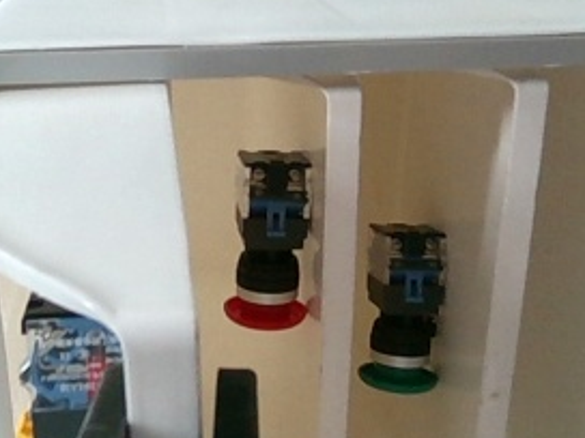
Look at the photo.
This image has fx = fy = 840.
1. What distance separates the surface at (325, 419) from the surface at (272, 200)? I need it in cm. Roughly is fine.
about 9 cm
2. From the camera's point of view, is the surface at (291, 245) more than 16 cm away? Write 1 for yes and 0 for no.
1
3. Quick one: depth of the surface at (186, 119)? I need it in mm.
about 379 mm
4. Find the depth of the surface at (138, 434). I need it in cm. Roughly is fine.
about 14 cm
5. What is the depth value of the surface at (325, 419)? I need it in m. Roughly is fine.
about 0.34 m
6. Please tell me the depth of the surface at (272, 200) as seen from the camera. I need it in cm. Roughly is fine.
about 37 cm
